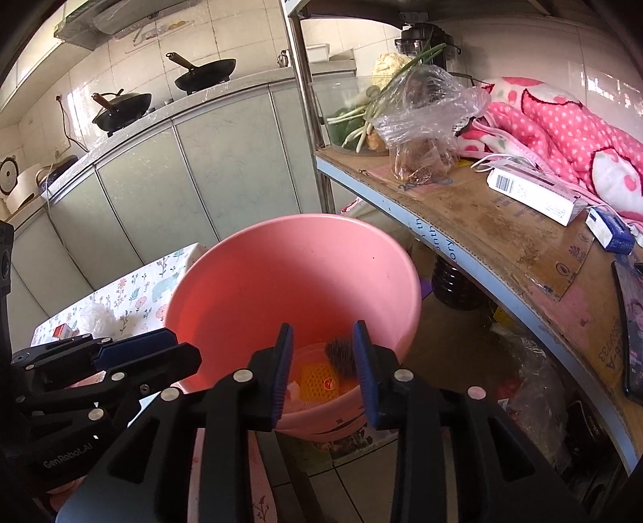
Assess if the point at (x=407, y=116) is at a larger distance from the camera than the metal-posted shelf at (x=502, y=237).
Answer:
yes
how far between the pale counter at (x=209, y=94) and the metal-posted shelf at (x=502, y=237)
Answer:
It's about 98 centimeters.
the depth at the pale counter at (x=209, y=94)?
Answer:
About 68 centimeters.
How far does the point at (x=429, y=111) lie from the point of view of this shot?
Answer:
About 26 centimeters.
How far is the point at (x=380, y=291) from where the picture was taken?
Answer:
Maybe 26 centimeters.
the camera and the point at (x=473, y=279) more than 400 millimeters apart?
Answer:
no
